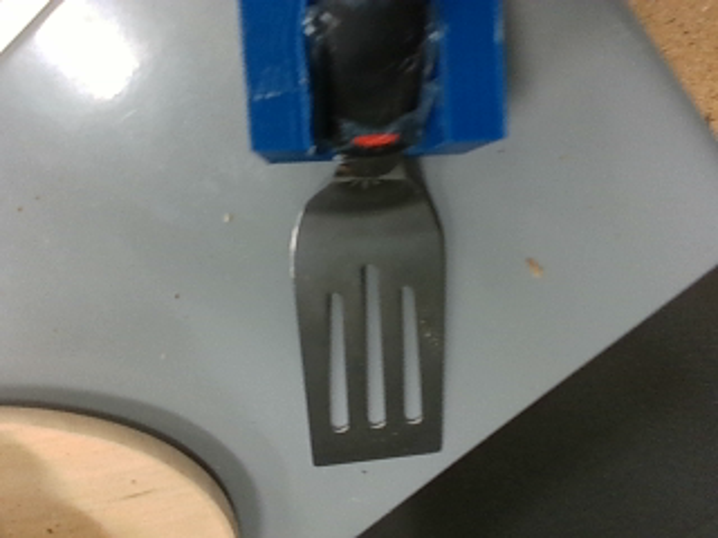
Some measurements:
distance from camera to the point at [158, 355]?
The camera is 7.8 in from the point at [158, 355].
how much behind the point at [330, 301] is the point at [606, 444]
I'd say 7.3 in.
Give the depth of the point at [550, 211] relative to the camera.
Looks like 7.7 in.
